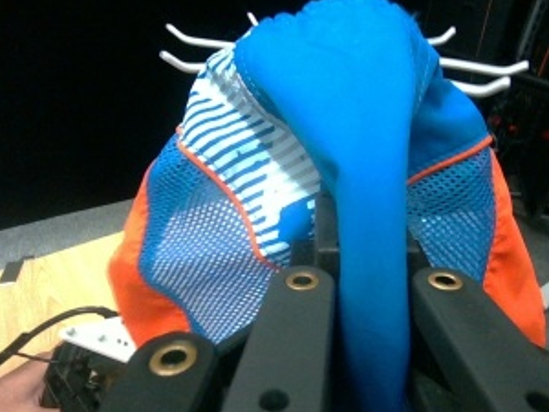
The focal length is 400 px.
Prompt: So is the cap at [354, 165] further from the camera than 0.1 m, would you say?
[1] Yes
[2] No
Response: [2]

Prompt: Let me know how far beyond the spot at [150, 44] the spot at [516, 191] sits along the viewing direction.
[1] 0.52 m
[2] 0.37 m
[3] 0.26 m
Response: [1]

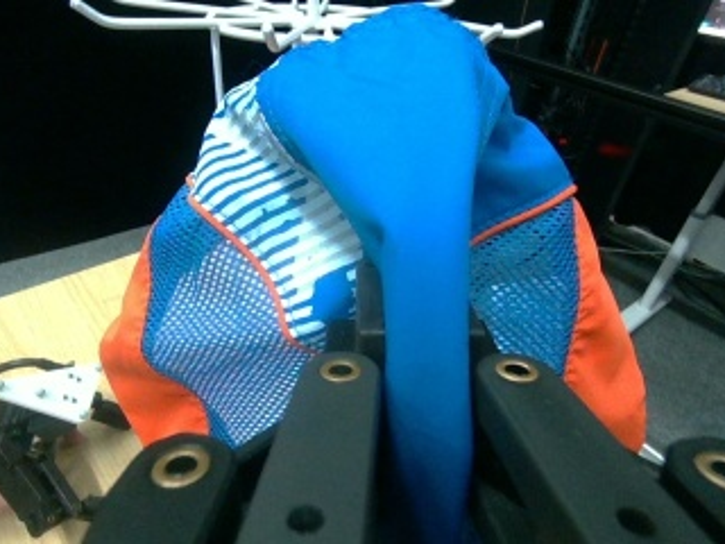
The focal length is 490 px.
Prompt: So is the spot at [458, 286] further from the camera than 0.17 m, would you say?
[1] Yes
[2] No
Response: [2]

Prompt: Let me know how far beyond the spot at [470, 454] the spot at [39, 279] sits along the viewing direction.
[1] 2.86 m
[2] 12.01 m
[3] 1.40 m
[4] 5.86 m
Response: [3]

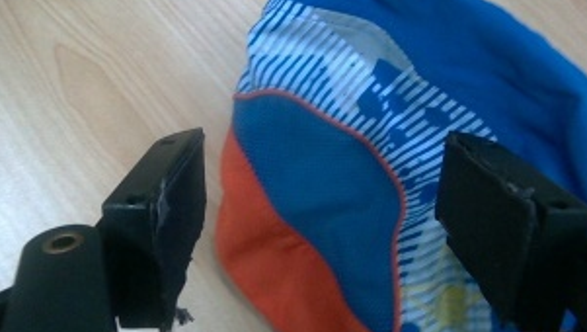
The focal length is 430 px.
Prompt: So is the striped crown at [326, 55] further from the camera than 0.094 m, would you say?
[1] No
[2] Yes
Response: [2]

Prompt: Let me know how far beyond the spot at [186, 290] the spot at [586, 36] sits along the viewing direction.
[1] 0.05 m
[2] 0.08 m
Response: [2]

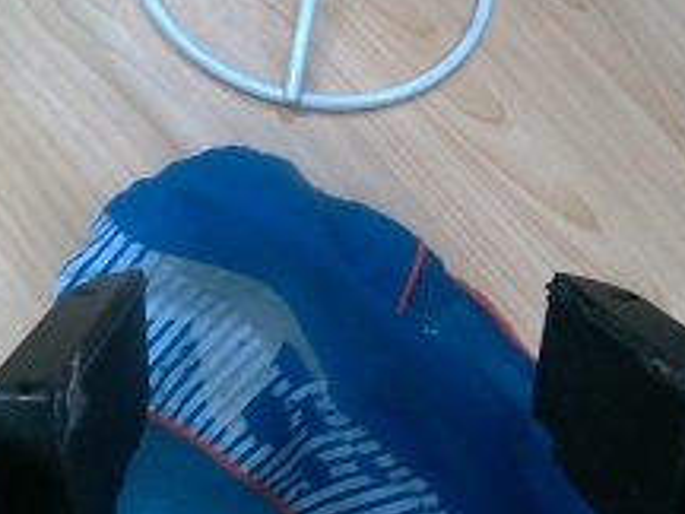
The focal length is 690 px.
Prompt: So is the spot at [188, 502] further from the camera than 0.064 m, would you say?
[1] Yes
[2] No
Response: [1]

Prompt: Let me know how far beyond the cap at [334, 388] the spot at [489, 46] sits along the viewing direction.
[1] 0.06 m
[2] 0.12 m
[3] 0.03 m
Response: [2]

